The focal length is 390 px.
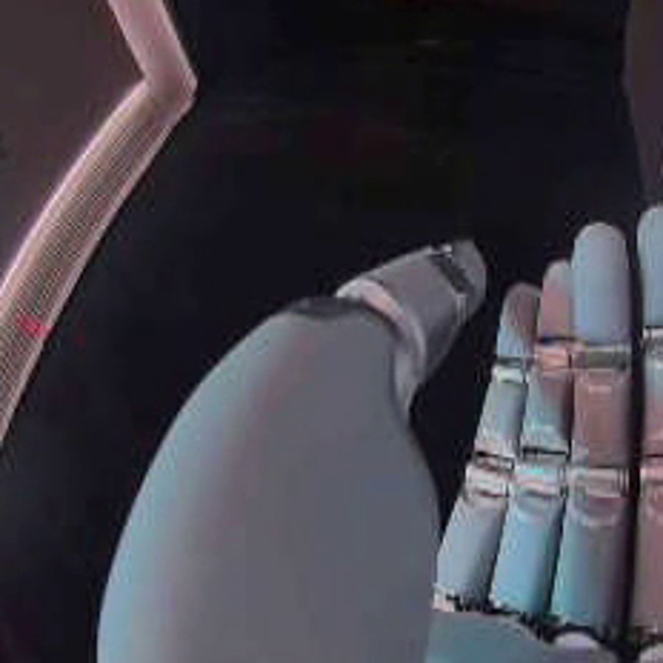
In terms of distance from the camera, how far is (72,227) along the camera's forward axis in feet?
4.915

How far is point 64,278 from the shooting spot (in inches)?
59.27

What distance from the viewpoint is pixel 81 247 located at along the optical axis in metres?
1.532

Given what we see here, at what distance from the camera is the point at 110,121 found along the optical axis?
1540 mm
